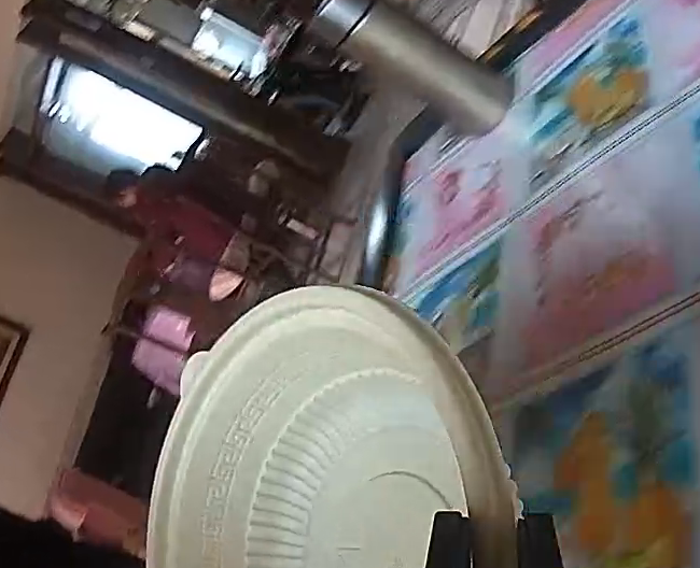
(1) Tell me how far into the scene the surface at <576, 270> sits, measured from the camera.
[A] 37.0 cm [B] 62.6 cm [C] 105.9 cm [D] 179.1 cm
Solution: [A] 37.0 cm
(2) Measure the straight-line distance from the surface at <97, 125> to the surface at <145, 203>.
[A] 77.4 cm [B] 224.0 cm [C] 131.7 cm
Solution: [B] 224.0 cm
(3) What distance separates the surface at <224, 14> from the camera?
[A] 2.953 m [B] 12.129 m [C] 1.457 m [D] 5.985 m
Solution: [D] 5.985 m
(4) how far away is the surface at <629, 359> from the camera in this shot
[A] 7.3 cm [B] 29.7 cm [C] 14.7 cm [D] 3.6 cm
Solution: [B] 29.7 cm
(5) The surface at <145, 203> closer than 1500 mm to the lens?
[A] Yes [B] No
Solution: [B] No
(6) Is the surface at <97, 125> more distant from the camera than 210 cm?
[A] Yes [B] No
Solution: [A] Yes
